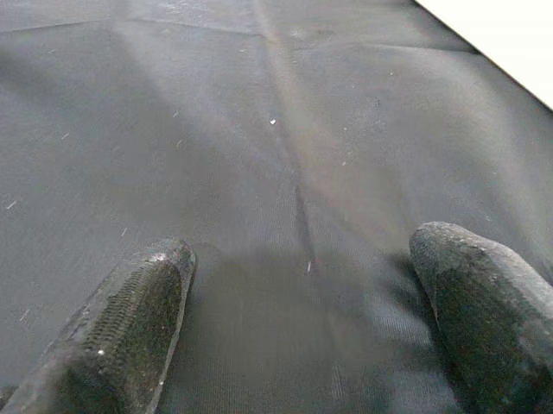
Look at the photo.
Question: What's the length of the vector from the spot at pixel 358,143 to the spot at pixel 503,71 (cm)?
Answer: Straight line: 9.7 cm.

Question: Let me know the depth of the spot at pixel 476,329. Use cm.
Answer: Around 7.1 cm.

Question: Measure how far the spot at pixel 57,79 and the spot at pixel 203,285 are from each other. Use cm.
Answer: roughly 12.1 cm

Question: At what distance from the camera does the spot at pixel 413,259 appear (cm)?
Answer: Maybe 9.7 cm.

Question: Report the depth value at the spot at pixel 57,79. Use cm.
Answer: The depth is 15.6 cm.

